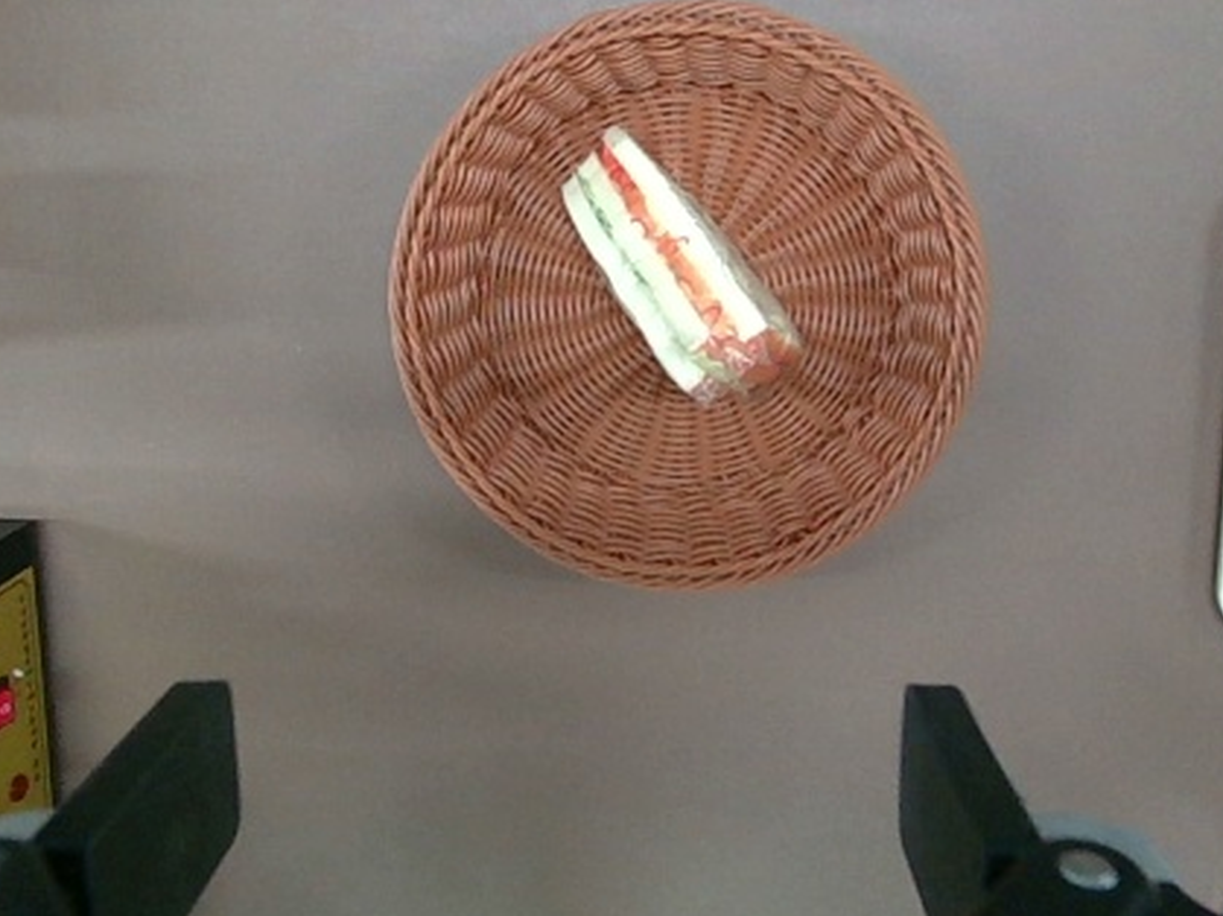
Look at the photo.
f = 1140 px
Input: Does a 40 centimeters opening suffice to grasp the basket at x=509, y=412 across its width? (Y/N)
Output: Y.
Input: Which is closer to where the photo was taken from, the sandwich at x=678, y=272 or the basket at x=509, y=412?
Output: sandwich
